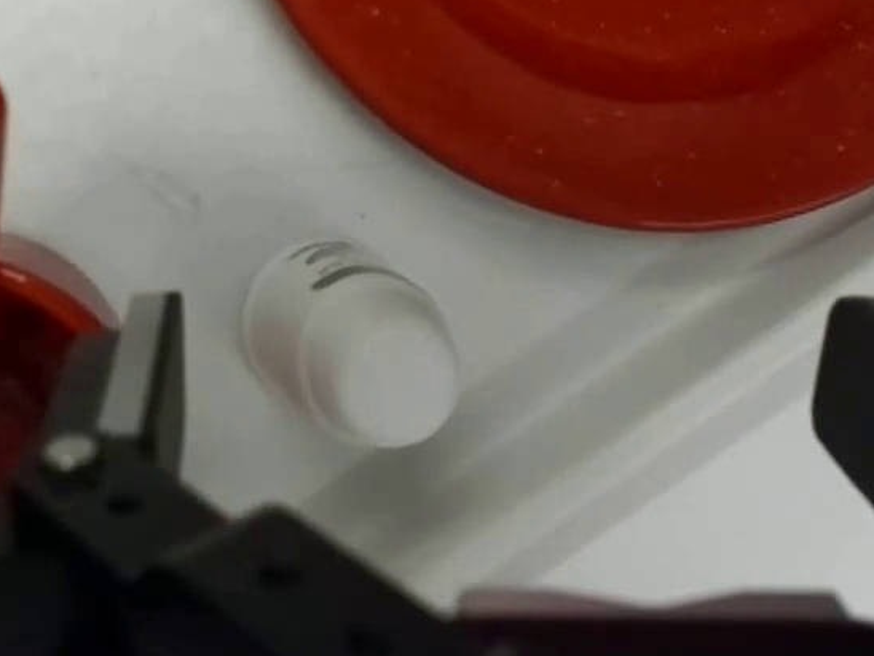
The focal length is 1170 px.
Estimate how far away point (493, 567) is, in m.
0.32
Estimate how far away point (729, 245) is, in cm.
33.2
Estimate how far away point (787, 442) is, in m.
0.34
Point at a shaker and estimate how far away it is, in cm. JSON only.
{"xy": [354, 350], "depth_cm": 25.4}
